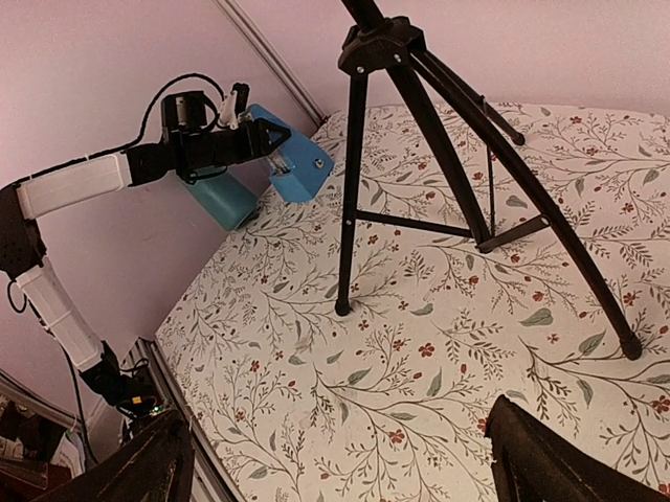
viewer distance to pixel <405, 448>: 12.0 in.
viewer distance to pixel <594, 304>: 10.9 in.
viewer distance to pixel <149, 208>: 28.3 in.
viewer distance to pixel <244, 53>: 30.3 in.
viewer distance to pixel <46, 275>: 16.1 in.
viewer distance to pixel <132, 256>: 28.1 in.
